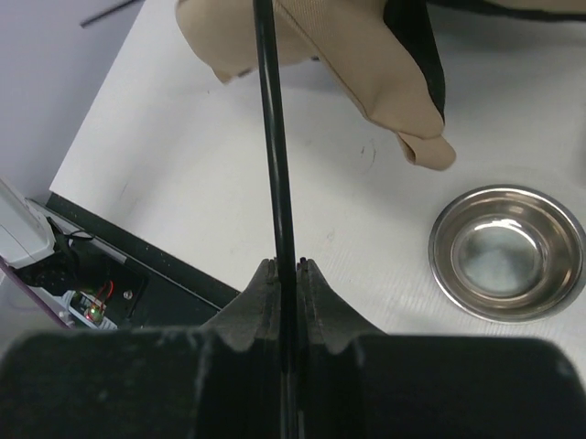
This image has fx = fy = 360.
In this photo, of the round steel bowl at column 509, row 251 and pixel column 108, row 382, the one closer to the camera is pixel column 108, row 382.
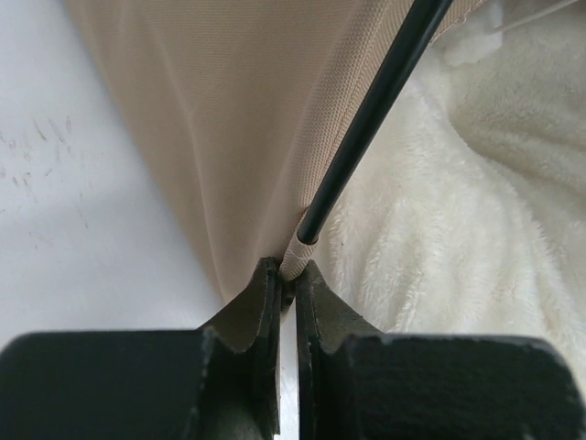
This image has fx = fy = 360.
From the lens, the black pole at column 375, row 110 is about 81 millimeters away.
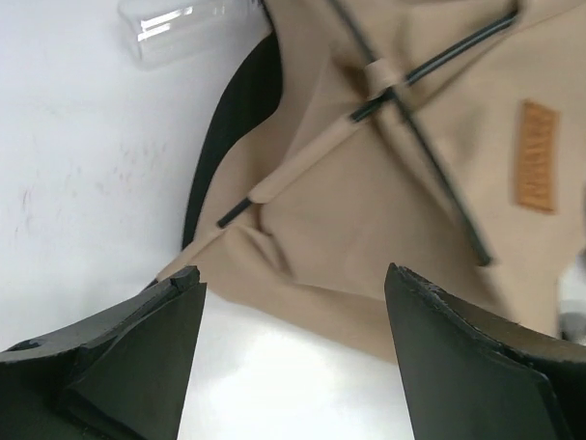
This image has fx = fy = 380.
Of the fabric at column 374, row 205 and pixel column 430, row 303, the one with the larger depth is the fabric at column 374, row 205.
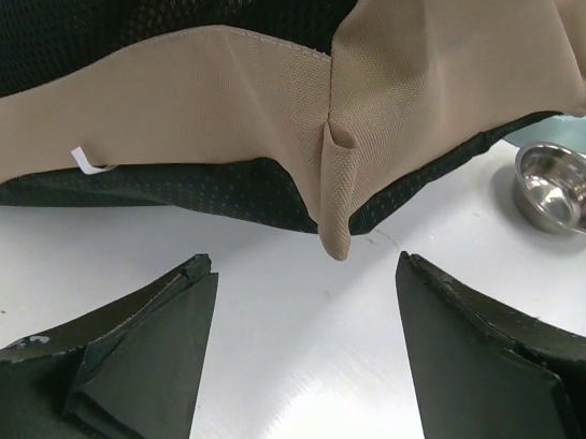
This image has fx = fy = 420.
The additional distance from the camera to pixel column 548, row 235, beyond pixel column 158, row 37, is 321 millimeters.
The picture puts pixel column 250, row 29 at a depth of 139 millimeters.
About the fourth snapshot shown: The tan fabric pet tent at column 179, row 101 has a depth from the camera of 172 millimeters.
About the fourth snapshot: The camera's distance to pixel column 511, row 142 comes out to 557 millimeters.
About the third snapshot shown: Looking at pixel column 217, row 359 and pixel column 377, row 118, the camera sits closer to pixel column 377, row 118.
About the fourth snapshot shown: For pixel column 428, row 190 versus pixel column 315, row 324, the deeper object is pixel column 428, row 190.
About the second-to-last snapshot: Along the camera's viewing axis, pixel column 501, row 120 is 207 millimeters out.
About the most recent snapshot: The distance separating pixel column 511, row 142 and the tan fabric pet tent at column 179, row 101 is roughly 518 millimeters.
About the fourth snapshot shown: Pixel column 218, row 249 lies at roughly 387 millimeters from the camera.
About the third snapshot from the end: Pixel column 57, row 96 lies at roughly 269 millimeters from the camera.
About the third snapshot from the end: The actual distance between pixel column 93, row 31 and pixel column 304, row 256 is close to 255 millimeters.
